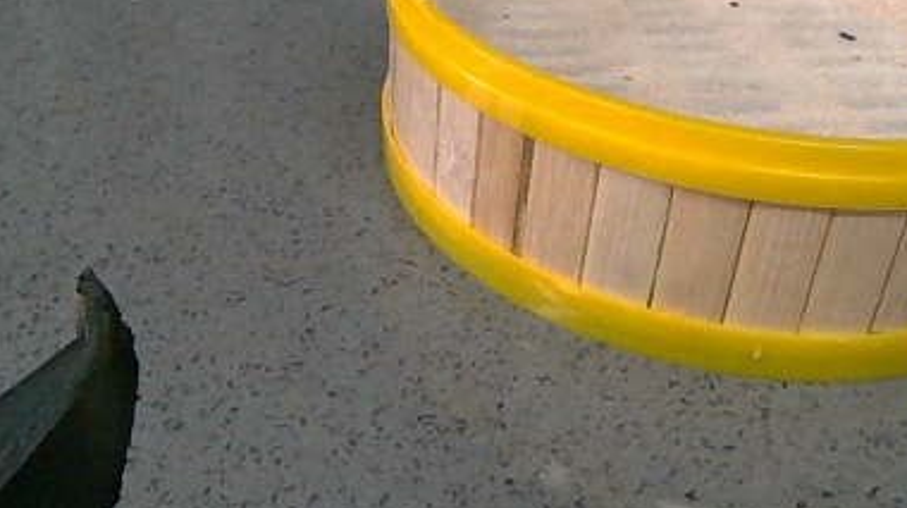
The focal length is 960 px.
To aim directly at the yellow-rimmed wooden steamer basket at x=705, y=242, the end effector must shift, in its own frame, down.
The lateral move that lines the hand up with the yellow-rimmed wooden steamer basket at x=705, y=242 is 5.3 centimetres right.
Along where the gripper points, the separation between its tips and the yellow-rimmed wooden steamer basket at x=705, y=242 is 10.0 centimetres.
